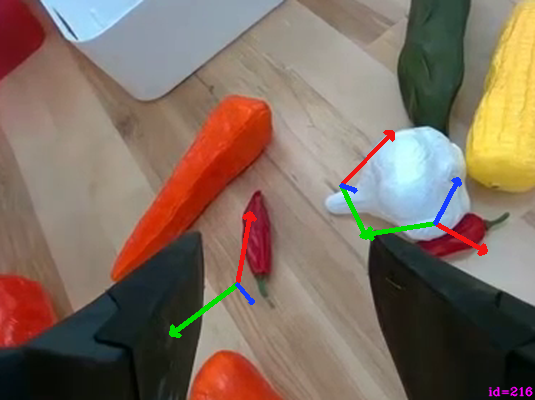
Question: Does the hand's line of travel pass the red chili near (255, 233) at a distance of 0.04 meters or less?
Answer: nope

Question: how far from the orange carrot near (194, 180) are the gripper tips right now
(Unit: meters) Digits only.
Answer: 0.188

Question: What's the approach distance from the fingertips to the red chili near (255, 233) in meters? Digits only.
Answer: 0.149

